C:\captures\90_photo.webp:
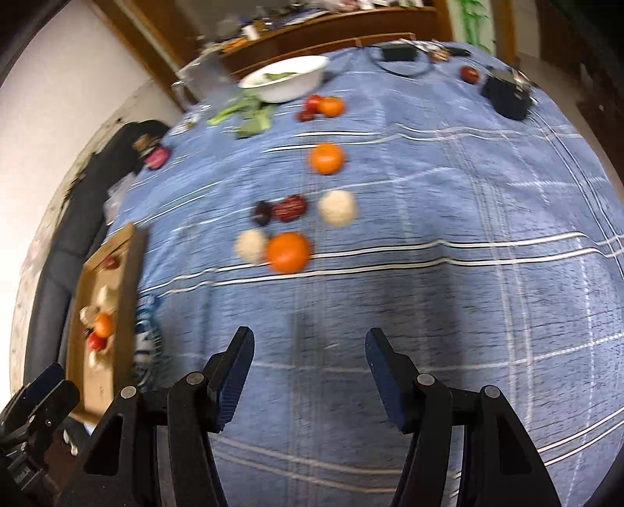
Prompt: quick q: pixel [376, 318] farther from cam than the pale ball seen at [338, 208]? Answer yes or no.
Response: No

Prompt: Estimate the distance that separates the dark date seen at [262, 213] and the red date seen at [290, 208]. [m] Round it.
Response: 0.03

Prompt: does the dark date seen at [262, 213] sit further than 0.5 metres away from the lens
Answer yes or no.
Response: No

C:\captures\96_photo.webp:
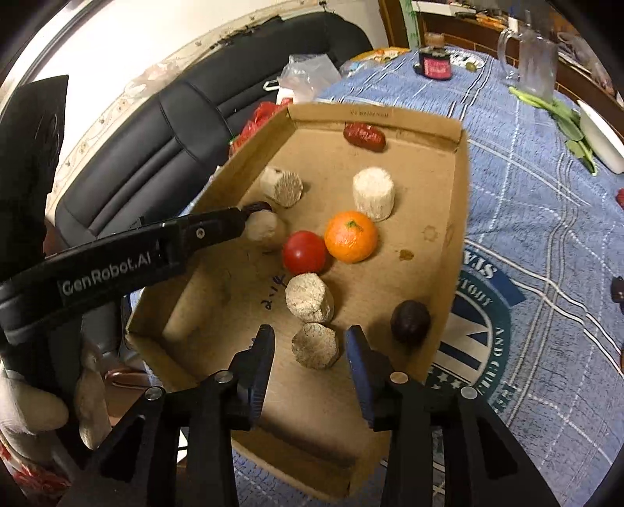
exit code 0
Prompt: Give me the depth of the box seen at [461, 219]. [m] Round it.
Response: 0.13

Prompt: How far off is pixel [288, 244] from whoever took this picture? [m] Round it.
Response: 0.16

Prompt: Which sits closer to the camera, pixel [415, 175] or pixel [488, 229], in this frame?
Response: pixel [488, 229]

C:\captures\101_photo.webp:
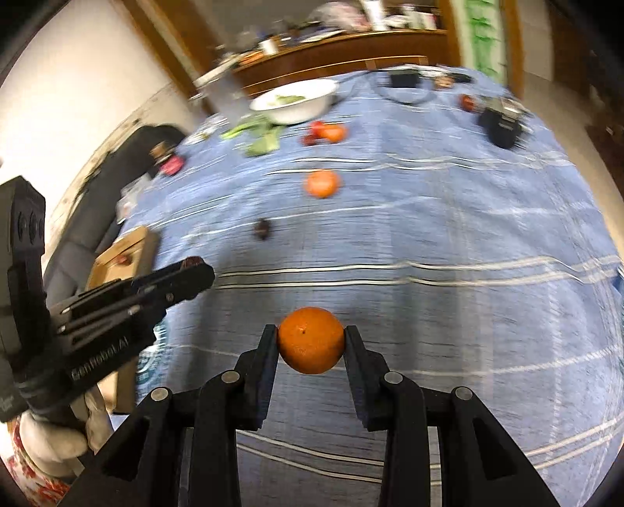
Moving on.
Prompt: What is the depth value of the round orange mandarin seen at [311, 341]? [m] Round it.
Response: 0.10

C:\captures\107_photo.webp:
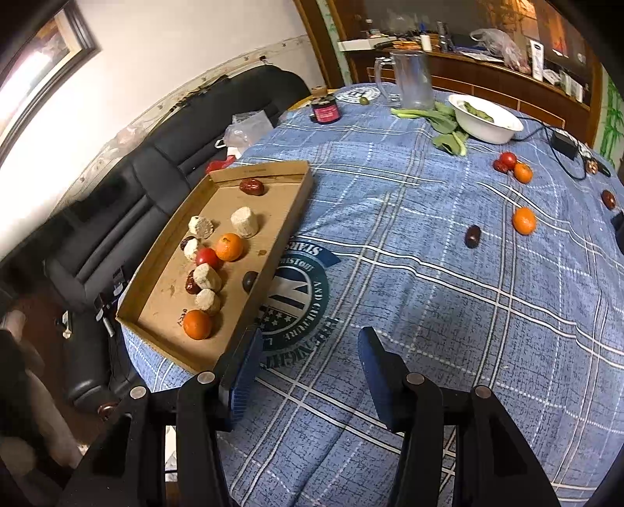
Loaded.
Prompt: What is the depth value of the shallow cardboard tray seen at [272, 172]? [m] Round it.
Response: 0.35

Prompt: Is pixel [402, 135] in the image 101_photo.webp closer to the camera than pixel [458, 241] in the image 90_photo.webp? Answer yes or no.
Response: No

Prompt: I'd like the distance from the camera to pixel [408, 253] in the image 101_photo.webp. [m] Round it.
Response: 0.19

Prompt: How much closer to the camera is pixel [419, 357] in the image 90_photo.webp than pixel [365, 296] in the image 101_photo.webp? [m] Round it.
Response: 0.06

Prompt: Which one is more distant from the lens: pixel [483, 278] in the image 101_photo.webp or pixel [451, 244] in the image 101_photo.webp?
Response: pixel [451, 244] in the image 101_photo.webp

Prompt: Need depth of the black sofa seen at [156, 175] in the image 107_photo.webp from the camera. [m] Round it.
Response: 0.91

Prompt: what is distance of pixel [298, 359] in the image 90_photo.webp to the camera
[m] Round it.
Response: 0.16

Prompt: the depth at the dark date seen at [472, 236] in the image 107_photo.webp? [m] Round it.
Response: 0.21

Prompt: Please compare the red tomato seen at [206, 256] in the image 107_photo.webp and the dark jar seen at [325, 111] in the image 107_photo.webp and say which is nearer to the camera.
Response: red tomato

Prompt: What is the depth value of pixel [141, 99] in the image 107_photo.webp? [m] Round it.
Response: 0.79

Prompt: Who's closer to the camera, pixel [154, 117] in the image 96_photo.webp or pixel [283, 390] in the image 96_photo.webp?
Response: pixel [283, 390] in the image 96_photo.webp

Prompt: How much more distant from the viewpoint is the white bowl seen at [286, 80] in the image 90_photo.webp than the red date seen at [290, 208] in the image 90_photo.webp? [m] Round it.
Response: 0.07

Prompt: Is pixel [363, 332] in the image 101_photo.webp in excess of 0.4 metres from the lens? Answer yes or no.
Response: No

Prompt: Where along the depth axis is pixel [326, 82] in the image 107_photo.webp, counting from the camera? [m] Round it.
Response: 1.20

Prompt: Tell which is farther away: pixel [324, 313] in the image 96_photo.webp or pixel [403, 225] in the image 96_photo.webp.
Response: pixel [403, 225] in the image 96_photo.webp

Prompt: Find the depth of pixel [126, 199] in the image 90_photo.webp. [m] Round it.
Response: 0.44

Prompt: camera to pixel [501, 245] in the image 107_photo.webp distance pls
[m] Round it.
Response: 0.20

